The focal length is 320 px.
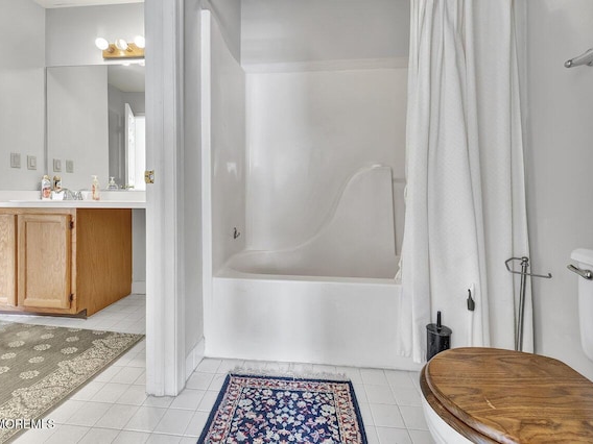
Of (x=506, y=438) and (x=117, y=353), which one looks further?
(x=117, y=353)

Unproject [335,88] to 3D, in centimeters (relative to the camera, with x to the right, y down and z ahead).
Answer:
(30, -105, 253)

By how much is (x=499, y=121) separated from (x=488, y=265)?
0.61 metres

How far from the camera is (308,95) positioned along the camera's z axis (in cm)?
254

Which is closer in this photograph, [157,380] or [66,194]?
[157,380]

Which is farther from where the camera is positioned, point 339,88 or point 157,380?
point 339,88

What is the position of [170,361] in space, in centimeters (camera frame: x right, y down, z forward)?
(-55, 61, 139)

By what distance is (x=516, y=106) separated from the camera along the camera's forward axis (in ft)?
4.53

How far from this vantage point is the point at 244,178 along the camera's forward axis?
254 cm

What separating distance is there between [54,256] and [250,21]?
2258mm

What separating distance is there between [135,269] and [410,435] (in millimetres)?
2520

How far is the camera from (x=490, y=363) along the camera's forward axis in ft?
2.90

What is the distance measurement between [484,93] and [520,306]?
3.00ft

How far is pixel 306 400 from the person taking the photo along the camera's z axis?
138 cm

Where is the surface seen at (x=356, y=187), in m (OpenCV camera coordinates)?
(0.44, -0.26, 2.41)

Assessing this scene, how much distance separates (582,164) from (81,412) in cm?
207

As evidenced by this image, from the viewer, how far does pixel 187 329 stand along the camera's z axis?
1.52 m

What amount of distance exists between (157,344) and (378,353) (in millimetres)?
1062

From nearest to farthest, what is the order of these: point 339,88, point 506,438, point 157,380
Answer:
point 506,438 < point 157,380 < point 339,88

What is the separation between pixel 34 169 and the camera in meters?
2.63

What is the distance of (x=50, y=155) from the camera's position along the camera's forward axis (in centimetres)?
272

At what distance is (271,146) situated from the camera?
258 cm

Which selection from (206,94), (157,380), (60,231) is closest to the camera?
(157,380)
